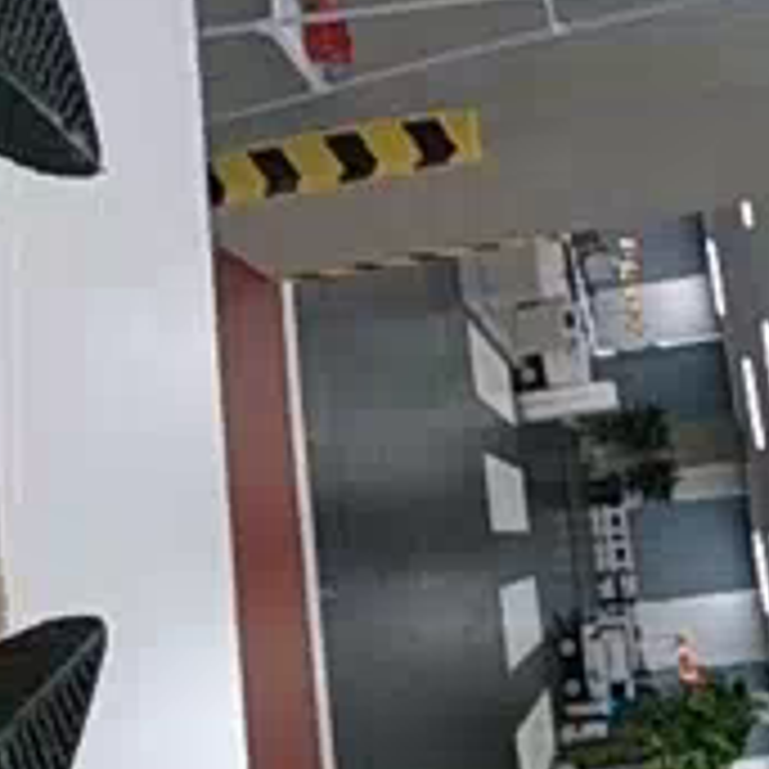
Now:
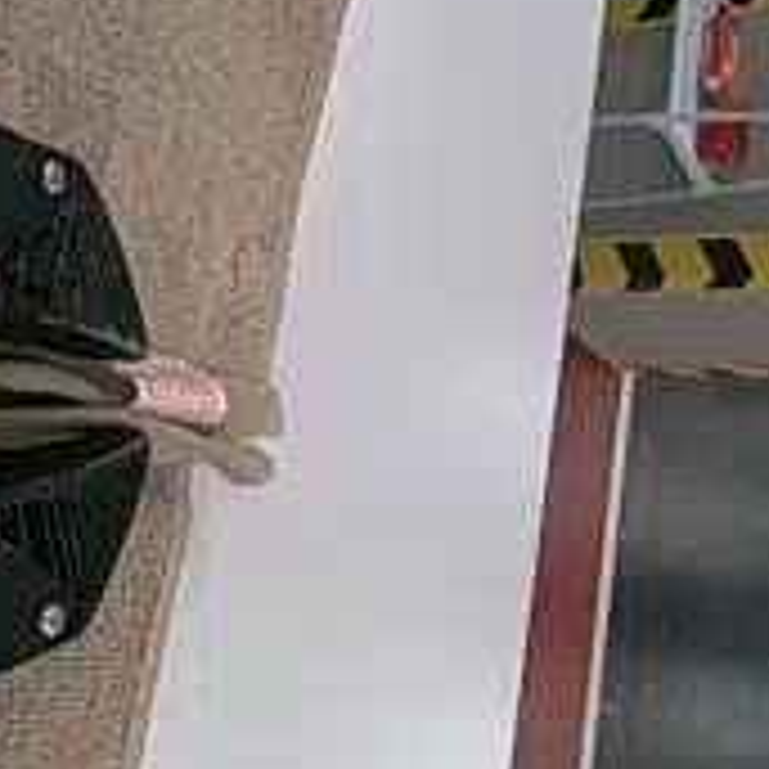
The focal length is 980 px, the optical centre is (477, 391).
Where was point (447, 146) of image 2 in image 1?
out of view
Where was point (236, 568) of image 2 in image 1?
[6, 212]
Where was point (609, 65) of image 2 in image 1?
out of view
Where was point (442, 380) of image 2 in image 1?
[116, 126]
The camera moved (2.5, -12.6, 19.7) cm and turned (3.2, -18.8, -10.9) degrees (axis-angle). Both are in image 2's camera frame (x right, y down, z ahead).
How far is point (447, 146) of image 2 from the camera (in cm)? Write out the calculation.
In image 1: out of view, so can't triangulate
Estimated depth ≈ 36.9 cm
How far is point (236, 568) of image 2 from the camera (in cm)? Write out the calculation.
In image 1: (6, 212)
Lens distortion: small
Corrected for the turn = (6, 212) rotated by (-3.2, 18.8, 10.9) degrees = (392, 233)
Shift in y = 233 − 568 = -335 px
Pixels from centre = 233 − 391 = -158 px
Depth = (focal length × move down − pixels from centre × move ahead) ÷ shift = (980 × (-12.6) − (-158) × 19.7) ÷ (-335) = (-12348 − (-3112.6)) ÷ (-335) = -9235.4 ÷ (-335) = 27.6 cm
